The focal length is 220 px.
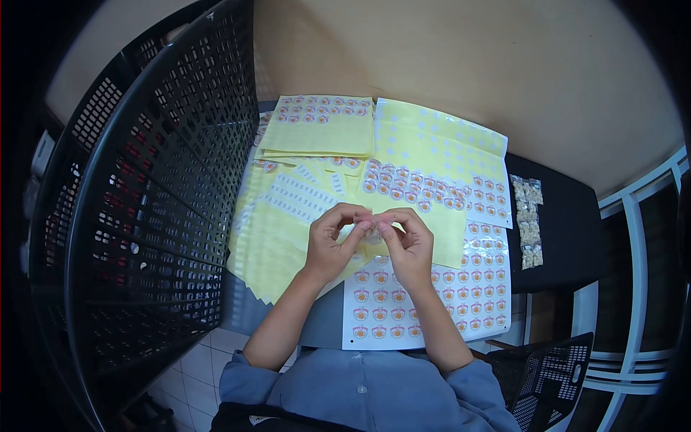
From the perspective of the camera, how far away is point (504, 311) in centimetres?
33.8

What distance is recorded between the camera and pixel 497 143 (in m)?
0.417

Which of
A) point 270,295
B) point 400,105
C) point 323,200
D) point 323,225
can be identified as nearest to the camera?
point 323,225

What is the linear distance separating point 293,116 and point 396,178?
0.246 m

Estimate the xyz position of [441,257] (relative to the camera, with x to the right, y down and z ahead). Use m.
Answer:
(0.145, 0.053, 0.361)

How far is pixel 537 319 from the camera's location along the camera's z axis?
1059mm

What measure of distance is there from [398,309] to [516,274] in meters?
1.360

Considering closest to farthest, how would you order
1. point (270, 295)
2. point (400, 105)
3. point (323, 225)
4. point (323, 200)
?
point (323, 225), point (270, 295), point (323, 200), point (400, 105)

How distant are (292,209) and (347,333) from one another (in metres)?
0.222

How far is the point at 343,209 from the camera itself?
0.262 meters

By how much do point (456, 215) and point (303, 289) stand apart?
11.64 inches

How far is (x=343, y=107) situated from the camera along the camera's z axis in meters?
0.421

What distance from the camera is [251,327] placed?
314 millimetres

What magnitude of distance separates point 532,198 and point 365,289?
1.691 ft

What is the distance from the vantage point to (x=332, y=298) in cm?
33.7

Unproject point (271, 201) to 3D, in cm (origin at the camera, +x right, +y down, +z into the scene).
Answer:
(-15.1, -4.6, 36.6)

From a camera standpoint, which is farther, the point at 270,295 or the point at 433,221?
the point at 433,221

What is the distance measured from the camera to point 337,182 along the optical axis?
38.1cm

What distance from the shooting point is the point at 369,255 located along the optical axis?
0.352 meters

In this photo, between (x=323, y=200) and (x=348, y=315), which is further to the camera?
(x=323, y=200)

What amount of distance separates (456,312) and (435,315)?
10.1cm

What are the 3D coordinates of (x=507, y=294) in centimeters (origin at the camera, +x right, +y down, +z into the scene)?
(29.1, 13.0, 34.6)

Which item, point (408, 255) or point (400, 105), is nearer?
point (408, 255)
